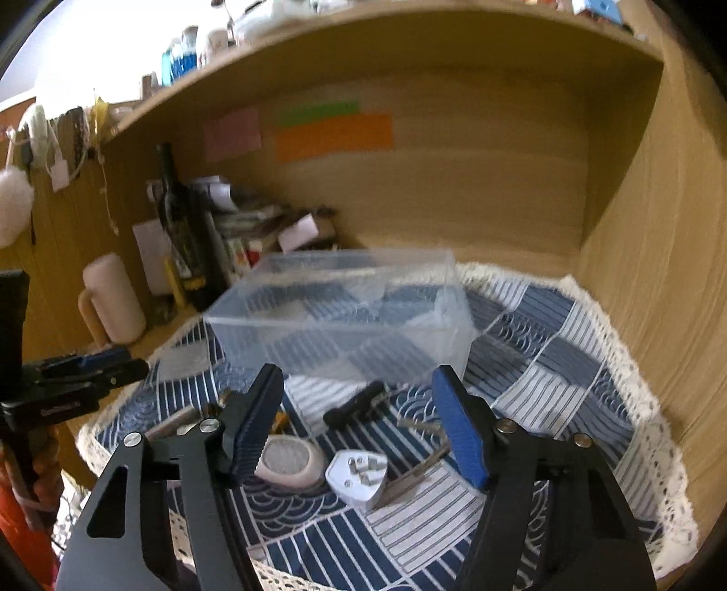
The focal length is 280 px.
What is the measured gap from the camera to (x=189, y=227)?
1.175ft

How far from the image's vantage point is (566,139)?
27.6 centimetres

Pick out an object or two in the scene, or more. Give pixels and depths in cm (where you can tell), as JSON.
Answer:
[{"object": "clear plastic box", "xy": [346, 314]}, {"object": "blue patterned cloth", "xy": [564, 359], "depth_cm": 24.0}, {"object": "black fob", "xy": [355, 405], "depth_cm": 22.4}, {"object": "white plug", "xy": [359, 478], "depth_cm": 15.8}]

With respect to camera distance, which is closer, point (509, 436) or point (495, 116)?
point (509, 436)

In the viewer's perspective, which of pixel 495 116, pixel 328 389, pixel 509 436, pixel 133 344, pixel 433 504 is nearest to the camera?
pixel 509 436

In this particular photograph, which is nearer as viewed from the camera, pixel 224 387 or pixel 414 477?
pixel 414 477

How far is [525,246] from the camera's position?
393 millimetres

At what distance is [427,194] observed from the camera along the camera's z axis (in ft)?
1.336

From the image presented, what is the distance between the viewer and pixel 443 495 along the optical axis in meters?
0.158

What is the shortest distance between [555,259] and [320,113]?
0.458m

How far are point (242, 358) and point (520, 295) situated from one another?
364 mm

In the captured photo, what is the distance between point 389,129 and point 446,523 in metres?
0.471

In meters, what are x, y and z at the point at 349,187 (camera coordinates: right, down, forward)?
(-0.012, -0.189, 0.439)

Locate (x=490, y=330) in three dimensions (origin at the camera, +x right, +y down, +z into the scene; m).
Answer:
(0.160, 0.034, 0.306)

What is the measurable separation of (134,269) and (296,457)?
1.553 ft

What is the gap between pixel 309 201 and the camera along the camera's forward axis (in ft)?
1.547

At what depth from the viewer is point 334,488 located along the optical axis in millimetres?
154

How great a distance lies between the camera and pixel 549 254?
1.260ft
